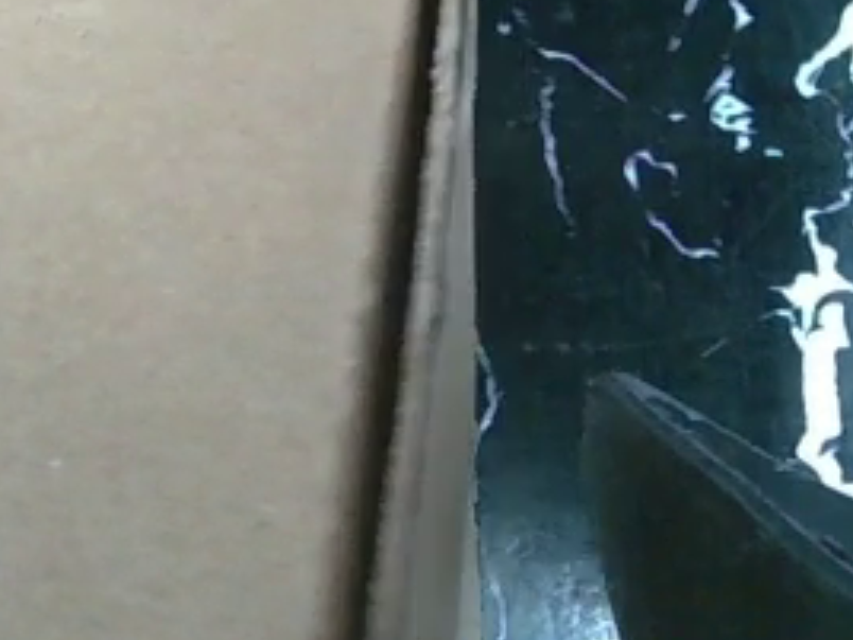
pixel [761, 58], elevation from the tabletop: 0 cm
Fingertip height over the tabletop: 9 cm
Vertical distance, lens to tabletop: 23 cm
